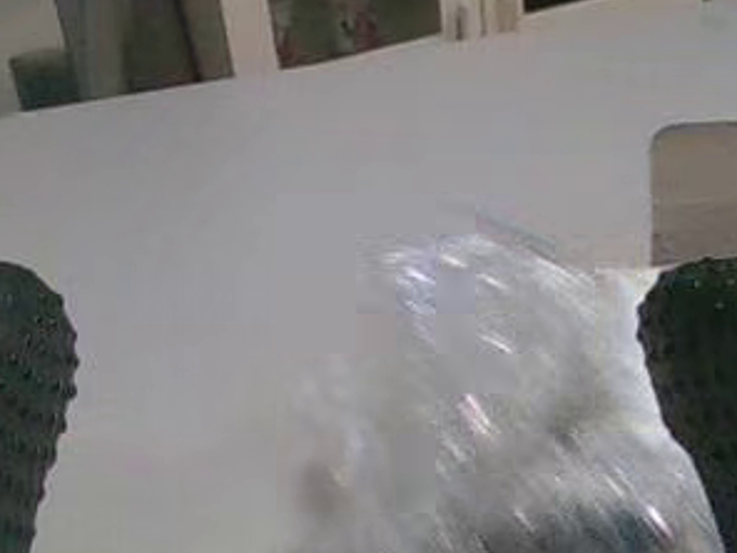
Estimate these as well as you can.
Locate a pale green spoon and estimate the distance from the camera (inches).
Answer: This photo doesn't show any pale green spoon.
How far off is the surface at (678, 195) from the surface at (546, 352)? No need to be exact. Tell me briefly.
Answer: Around 4 inches.
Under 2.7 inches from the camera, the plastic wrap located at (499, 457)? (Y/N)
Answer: N
